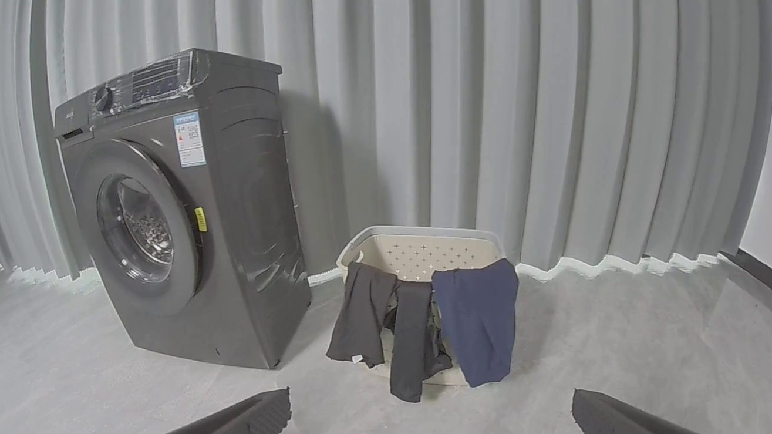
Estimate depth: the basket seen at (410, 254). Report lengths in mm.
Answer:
Close to 879 mm.
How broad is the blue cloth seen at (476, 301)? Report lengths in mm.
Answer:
I'd put it at 152 mm.
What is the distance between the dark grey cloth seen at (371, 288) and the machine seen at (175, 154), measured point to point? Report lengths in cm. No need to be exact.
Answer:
Roughly 51 cm.
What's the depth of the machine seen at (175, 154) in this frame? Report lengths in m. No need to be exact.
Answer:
Maybe 0.52 m.
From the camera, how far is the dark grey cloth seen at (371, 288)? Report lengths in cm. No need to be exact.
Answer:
I'd estimate 62 cm.
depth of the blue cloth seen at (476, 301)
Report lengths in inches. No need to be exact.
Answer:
I'd say 23 in.
